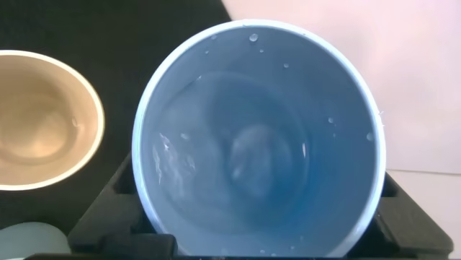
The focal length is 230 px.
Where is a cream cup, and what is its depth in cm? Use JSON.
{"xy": [36, 130], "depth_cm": 21.1}
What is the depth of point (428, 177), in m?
0.33
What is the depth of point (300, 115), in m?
0.11
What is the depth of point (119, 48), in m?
0.27
